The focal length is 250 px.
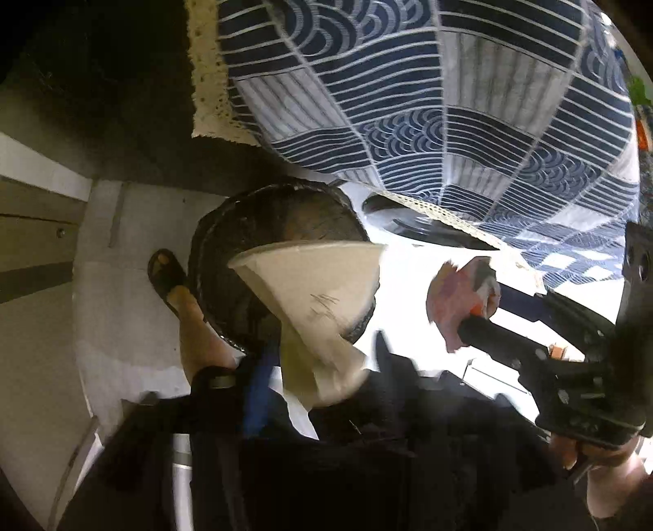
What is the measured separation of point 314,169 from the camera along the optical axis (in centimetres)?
24.1

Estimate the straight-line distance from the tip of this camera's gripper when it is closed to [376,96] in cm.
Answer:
15.2

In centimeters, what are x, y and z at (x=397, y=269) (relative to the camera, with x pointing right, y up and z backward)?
(27.5, 1.4, -97.5)

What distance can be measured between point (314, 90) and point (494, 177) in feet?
0.636

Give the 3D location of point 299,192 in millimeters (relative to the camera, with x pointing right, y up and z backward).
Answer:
(-35, 99, -302)

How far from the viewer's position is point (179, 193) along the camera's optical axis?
2.193ft

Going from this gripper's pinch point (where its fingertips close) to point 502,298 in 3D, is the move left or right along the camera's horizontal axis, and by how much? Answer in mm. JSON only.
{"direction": "right", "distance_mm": 133}

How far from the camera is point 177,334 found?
2.368 feet

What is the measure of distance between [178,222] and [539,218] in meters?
0.867

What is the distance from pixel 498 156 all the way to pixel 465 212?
0.550 feet

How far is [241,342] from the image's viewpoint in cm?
29.9

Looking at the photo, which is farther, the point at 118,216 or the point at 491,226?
the point at 118,216

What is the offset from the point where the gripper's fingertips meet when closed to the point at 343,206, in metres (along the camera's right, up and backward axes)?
(0.021, 0.123, -0.194)

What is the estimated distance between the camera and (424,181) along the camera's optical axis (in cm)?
26.6

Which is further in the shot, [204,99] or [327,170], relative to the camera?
[327,170]

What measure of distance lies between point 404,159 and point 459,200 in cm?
12.7

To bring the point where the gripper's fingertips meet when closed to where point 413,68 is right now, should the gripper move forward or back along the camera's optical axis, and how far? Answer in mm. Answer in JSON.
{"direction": "back", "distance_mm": 27}

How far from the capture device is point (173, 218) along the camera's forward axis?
67.4 centimetres

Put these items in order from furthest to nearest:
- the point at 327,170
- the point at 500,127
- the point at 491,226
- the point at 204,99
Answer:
the point at 491,226, the point at 327,170, the point at 204,99, the point at 500,127

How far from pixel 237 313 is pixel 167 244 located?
53.6 cm

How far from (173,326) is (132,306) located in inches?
6.44

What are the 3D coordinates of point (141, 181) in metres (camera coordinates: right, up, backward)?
(-0.583, 0.286, -0.592)

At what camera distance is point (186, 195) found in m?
0.679

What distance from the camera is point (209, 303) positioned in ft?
0.911

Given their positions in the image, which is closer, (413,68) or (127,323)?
(413,68)

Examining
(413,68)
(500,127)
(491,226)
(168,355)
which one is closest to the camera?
(413,68)

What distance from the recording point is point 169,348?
71.4 cm
